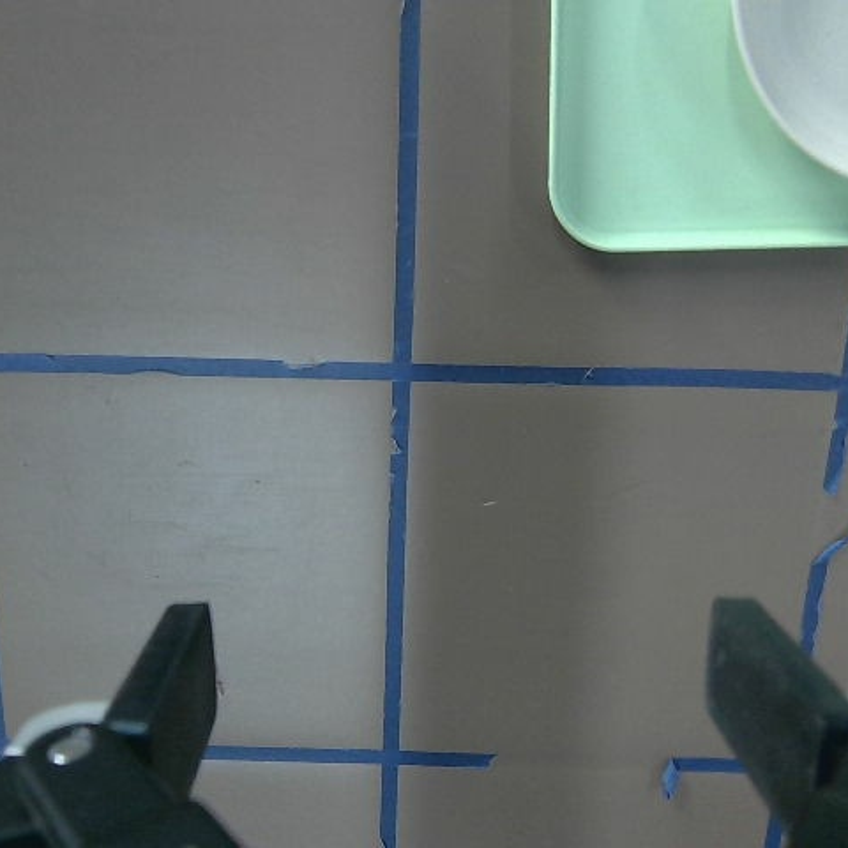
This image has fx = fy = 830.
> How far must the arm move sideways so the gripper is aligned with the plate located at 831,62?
Right: 19.2 centimetres
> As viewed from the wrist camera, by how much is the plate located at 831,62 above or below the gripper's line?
Up: 15.9 centimetres
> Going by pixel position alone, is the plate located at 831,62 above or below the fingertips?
Above
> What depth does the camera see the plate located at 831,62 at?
Approximately 40.0 centimetres
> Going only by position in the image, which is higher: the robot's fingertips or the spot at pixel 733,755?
The robot's fingertips
